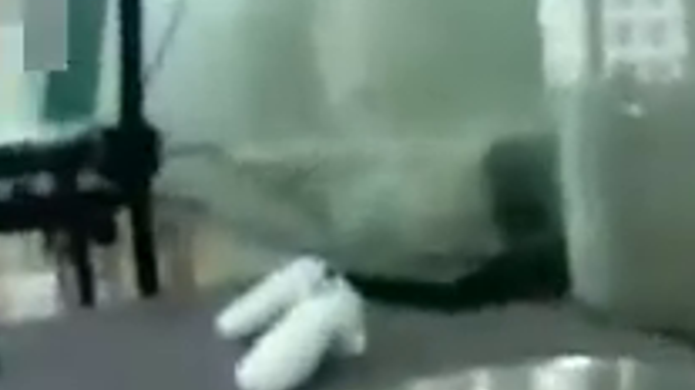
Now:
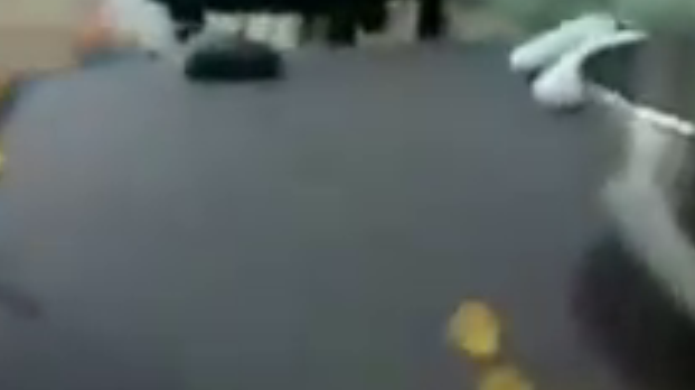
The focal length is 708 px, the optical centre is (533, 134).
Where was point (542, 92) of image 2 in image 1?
[247, 381]
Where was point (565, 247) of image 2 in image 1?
out of view
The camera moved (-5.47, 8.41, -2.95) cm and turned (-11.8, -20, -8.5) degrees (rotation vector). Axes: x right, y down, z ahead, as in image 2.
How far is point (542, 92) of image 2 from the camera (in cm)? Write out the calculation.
In image 1: (247, 381)
Lens distortion: too large to triangulate
Depth ≈ 52.5 cm
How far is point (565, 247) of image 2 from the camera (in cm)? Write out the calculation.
In image 1: out of view, so can't triangulate
Depth ≈ 30.4 cm
